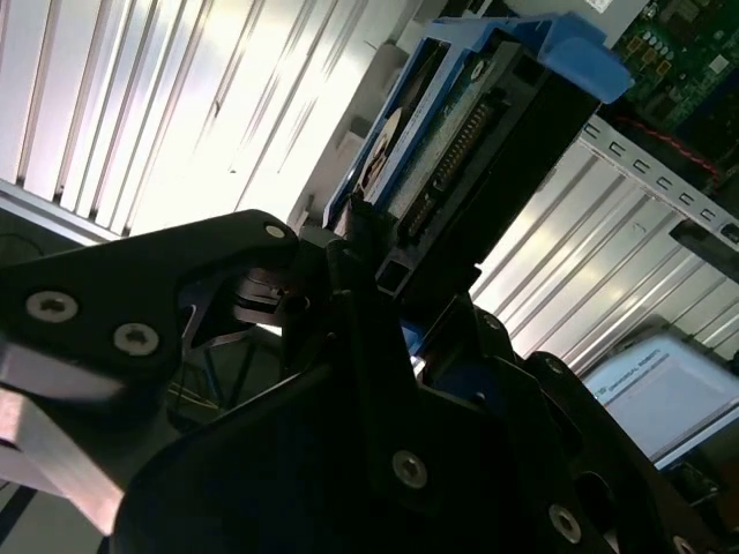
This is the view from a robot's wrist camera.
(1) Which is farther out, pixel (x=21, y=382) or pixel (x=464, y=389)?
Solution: pixel (x=464, y=389)
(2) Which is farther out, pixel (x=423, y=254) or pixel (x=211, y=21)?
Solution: pixel (x=211, y=21)
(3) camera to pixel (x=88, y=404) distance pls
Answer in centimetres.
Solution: 6.6
